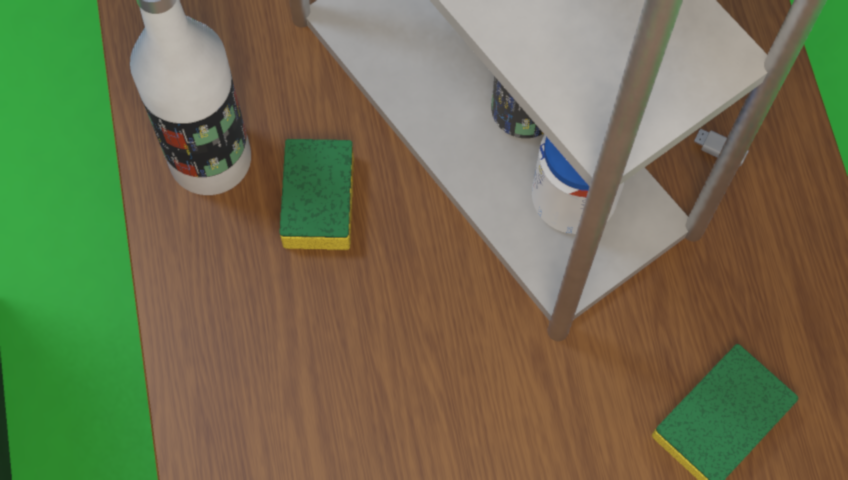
### Compute the depth of the bottle at pixel 190,99 in camera coordinates. Use a full sentence.
From the lens, the bottle at pixel 190,99 is about 1.10 m away.

### how far is the sponge at pixel 317,194 from the bottle at pixel 190,99 in real life
Use a full sentence.
Between the bottle at pixel 190,99 and the sponge at pixel 317,194, the distance is 0.18 m.

### What's the z-distance of the sponge at pixel 317,194 from the camera? Use a full sentence.
Along the camera's viewing axis, the sponge at pixel 317,194 is 1.24 m out.

### How much distance separates the camera from the spot at pixel 561,24? Use a full sentence.
The spot at pixel 561,24 appears at a camera distance of 0.98 m.

### Which one is more distant from the lens: the spot at pixel 693,457 or the spot at pixel 536,57? Use a full sentence.
Of the two, the spot at pixel 693,457 and the spot at pixel 536,57, the farther is the spot at pixel 693,457.

### i need the depth for the spot at pixel 814,195
Use a full sentence.
The spot at pixel 814,195 appears at a camera distance of 1.28 m.

### How far off is the spot at pixel 189,306 from whoever took this picture? Use a full sentence.
The spot at pixel 189,306 lies at roughly 1.24 m from the camera.

